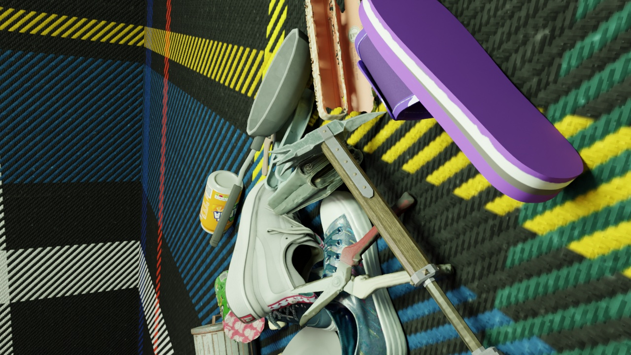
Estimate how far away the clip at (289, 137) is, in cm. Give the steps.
Edge pixels: (305, 89), (274, 190)
Physical size parallel to the image plane ~ 15.9 cm
Size in the image = sqrt((305 - 274)**2 + (190 - 89)**2) = 106 px
Focal length ~ 450 px
Distance = focal length * physical size / size in the image = 450 * 15.9 / 106 = 67.5 cm
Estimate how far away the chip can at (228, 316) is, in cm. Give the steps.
Edge pixels: (214, 281), (257, 337)
Physical size parallel to the image plane ~ 14.0 cm
Size in the image = sqrt((257 - 214)**2 + (337 - 281)**2) = 71 px
Distance = focal length * physical size / size in the image = 450 * 14.0 / 71 = 88.7 cm
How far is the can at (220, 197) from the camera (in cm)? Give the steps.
Edge pixels: (226, 170), (211, 234)
Physical size parallel to the image plane ~ 14.8 cm
Size in the image = sqrt((226 - 211)**2 + (234 - 170)**2) = 66 px
Distance = focal length * physical size / size in the image = 450 * 14.8 / 66 = 100.9 cm
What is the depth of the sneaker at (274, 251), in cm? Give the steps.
Edge pixels: (264, 180), (237, 317)
Physical size parallel to the image plane ~ 20.7 cm
Size in the image = sqrt((264 - 237)**2 + (317 - 180)**2) = 140 px
Distance = focal length * physical size / size in the image = 450 * 20.7 / 140 = 66.5 cm
